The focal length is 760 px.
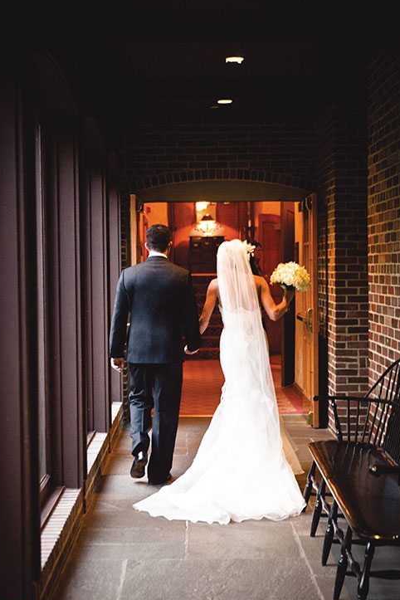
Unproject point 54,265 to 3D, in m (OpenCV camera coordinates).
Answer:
(-0.87, -0.21, 4.55)

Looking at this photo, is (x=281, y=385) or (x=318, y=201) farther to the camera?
(x=281, y=385)

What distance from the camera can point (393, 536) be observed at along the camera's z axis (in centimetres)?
301

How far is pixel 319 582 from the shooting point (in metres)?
3.73

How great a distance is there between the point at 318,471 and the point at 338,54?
316 cm

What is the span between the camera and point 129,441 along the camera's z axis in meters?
7.09

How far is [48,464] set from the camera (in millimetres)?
4540

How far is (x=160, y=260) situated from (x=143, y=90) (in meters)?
2.09

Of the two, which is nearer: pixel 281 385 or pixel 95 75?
pixel 95 75

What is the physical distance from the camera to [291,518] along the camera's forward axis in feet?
15.6

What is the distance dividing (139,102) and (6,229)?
15.2 ft

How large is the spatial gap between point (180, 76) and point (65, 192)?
2.39 meters

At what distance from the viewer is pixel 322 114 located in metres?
7.79

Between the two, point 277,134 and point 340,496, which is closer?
point 340,496

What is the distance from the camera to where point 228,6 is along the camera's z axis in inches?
189

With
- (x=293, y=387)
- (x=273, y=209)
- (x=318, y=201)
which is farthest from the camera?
(x=273, y=209)

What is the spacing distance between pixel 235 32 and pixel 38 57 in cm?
203

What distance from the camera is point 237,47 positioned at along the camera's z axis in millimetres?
5602

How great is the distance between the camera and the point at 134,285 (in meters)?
5.46

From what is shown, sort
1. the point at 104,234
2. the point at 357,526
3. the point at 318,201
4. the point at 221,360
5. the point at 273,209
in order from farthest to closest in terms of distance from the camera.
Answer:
the point at 273,209
the point at 318,201
the point at 104,234
the point at 221,360
the point at 357,526

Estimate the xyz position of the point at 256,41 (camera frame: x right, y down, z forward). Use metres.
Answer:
(0.39, -1.80, 5.32)

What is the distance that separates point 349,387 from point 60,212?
3758 millimetres

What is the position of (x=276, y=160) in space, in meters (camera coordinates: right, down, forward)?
(0.81, -1.48, 8.10)
